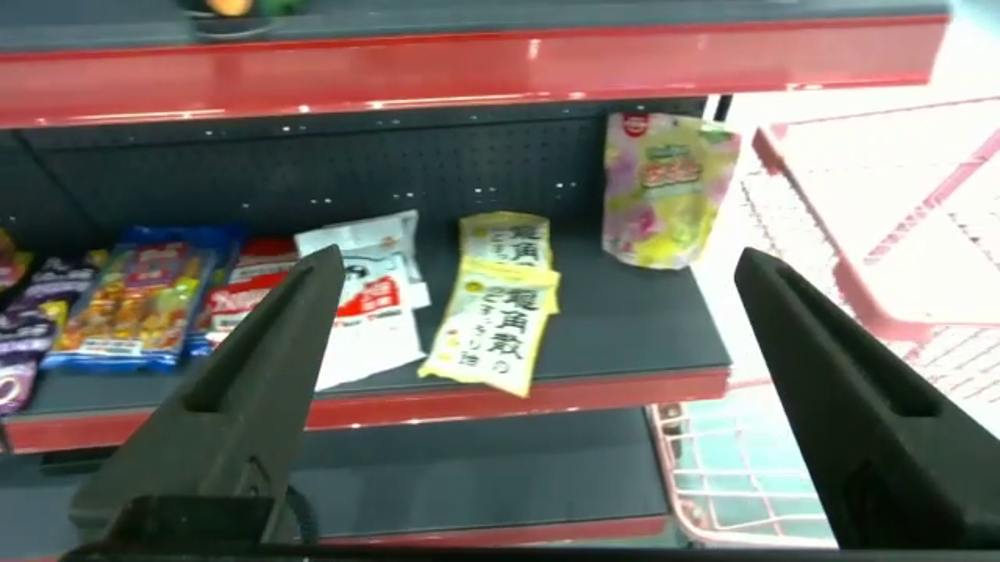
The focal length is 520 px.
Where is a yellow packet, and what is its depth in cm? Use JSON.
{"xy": [497, 305], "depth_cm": 66.3}
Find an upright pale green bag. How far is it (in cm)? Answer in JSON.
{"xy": [664, 184], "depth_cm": 67.0}
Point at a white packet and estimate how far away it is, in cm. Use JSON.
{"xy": [367, 297], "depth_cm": 65.2}
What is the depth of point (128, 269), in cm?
70.3
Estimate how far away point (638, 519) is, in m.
0.893
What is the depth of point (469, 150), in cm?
70.7
